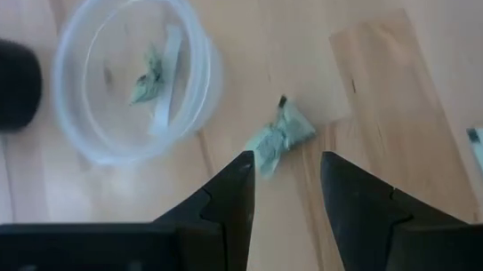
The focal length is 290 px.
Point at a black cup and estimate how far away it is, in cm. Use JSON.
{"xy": [7, 67], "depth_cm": 23.5}
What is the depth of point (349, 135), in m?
0.162
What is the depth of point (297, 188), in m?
0.170
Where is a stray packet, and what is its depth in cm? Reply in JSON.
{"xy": [290, 130], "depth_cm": 17.2}
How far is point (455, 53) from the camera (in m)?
0.145
